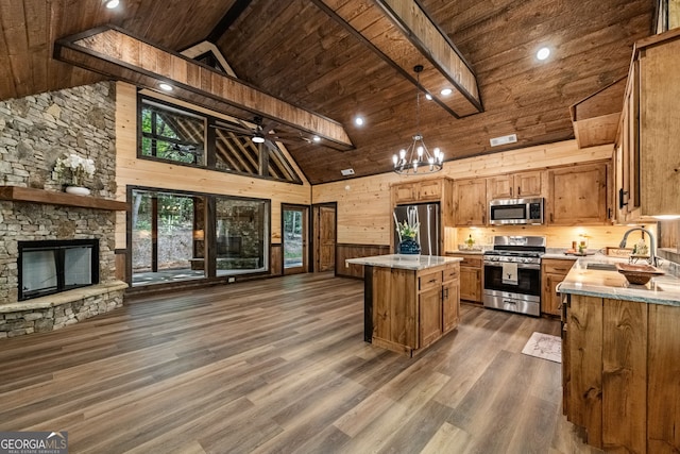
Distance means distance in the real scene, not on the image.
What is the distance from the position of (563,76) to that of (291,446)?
5261 mm

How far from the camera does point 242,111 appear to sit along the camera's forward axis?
4.96 metres

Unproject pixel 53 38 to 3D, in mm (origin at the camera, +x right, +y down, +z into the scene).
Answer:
(-2935, -1928, 2959)

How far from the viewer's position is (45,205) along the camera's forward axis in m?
4.07

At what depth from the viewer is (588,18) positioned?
3.31 meters

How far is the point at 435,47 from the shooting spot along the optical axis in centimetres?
331

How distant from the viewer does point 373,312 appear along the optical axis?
3330mm

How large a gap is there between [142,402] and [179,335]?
142 centimetres

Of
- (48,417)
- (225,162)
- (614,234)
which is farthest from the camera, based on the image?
(225,162)

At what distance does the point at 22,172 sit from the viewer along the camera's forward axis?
12.5ft

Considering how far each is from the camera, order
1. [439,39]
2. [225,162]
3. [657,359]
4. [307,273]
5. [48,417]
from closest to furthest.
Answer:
[657,359] < [48,417] < [439,39] < [225,162] < [307,273]

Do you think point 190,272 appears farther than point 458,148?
Yes

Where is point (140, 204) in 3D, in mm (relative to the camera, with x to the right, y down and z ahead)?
(-5111, -572, 7406)

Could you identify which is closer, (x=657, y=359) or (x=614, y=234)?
(x=657, y=359)

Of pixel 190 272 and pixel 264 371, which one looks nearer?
pixel 264 371

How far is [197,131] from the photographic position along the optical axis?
658cm

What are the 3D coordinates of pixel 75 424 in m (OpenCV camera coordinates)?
(-1.74, 1.30, 1.90)

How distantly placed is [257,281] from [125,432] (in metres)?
5.36

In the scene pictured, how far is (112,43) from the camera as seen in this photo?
3377 millimetres

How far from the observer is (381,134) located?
6.19 metres

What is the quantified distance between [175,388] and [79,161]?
406 centimetres

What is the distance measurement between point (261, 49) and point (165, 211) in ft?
17.4

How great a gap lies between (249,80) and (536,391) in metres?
7.07
